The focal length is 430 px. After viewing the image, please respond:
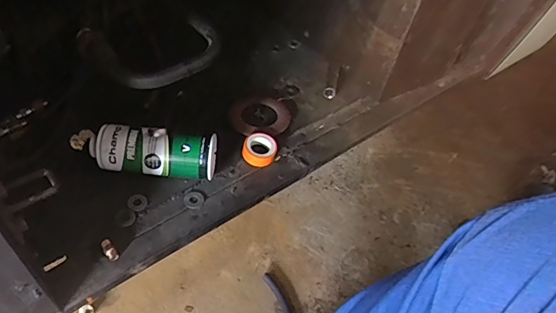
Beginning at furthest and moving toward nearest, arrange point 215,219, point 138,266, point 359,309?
point 215,219, point 138,266, point 359,309

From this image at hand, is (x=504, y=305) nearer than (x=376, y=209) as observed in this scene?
Yes

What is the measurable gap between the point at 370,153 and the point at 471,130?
10.11 inches

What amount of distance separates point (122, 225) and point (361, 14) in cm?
47.7

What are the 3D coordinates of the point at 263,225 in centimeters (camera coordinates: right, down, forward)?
(-4.0, 16.5, 101.8)

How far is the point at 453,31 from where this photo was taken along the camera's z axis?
75.3 cm

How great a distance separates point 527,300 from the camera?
0.191 meters

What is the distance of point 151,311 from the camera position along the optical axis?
2.746 ft

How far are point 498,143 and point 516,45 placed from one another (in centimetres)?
46.8

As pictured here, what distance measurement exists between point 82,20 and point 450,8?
0.610m

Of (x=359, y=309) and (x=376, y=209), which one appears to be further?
(x=376, y=209)

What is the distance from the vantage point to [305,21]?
839 millimetres

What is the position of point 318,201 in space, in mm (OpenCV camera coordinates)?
(92, 114, 1087)

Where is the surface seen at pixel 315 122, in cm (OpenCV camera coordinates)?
(5.3, -5.0, 70.7)

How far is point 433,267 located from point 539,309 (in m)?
0.062

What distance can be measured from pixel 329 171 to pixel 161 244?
2.237 ft

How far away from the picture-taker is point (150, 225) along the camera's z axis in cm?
54.7

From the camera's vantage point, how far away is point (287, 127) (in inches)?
26.94

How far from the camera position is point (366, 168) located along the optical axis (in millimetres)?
1181

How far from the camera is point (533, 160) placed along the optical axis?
1.244m

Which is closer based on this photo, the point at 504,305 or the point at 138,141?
the point at 504,305

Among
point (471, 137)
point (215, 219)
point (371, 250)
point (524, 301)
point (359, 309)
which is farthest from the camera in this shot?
point (471, 137)

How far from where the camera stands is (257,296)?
89.9 centimetres
